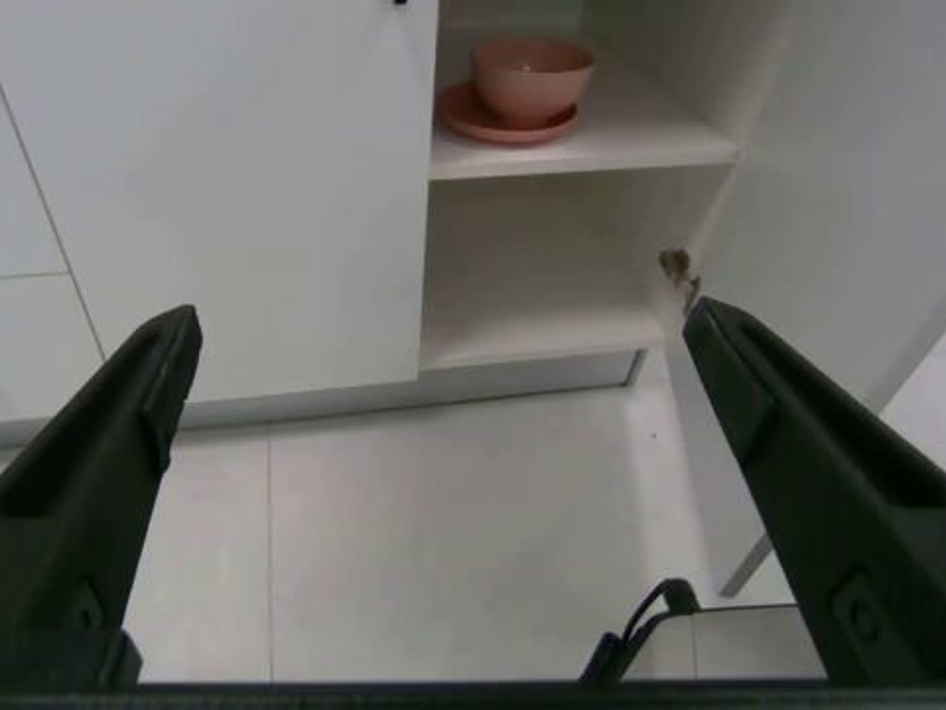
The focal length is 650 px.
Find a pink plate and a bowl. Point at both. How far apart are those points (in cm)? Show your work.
Pink plate: pixel (468, 117), depth: about 74.6 cm
Bowl: pixel (546, 89), depth: about 70.8 cm
Difference in the image plane: about 8.5 cm
Depth difference = 74.6 - 70.8 = 3.8 cm
Straight-line distance = sqrt(difference in the image plane^2 + depth difference^2) = sqrt(8.5^2 + 3.8^2) = 9.3 cm
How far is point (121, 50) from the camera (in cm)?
55.5
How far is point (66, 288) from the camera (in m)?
0.688
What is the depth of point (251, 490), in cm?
84.7
